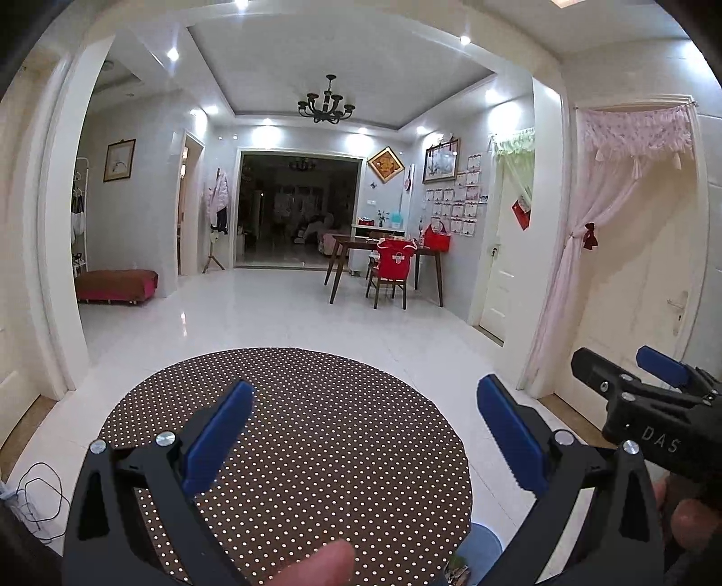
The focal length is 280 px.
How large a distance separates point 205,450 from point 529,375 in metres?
2.130

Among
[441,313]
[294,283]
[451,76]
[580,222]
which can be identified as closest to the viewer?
[580,222]

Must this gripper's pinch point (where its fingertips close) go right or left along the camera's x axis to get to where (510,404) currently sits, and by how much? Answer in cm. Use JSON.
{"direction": "right", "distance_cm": 5.3}

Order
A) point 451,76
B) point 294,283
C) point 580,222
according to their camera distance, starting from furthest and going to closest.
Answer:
point 294,283
point 451,76
point 580,222

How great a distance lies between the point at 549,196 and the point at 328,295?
2792 millimetres

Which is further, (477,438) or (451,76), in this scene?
(451,76)

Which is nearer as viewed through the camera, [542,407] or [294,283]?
[542,407]

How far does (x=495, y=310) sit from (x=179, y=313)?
334.7 centimetres

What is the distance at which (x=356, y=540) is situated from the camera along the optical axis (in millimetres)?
213

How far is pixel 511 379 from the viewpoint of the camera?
72.61 inches

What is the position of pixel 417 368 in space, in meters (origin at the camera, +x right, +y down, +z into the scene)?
(0.393, 0.503, 2.028)

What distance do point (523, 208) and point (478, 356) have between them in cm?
151.7

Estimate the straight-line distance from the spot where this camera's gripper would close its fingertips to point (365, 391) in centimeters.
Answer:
39.0

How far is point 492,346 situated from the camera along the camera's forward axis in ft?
8.358

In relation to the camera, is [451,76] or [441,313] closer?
[451,76]

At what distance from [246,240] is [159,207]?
2.826 m

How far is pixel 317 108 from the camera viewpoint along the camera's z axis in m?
2.729

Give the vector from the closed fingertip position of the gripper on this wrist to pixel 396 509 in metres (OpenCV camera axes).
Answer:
(0.038, 0.209, 0.129)

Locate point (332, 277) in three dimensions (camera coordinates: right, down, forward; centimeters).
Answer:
(-52.6, -39.8, 452.2)

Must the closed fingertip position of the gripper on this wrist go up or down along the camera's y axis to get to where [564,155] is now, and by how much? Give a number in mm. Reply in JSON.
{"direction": "up", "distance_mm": 1001}

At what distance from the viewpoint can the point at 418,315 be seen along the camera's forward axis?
3221 millimetres

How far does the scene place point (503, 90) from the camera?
76.81 inches

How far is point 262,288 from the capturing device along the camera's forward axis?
356.5 cm

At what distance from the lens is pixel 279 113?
11.659ft

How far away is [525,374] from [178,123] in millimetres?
4401

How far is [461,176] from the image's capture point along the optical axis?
10.324 ft

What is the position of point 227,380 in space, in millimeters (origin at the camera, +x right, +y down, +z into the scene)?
(-260, 149, 468)
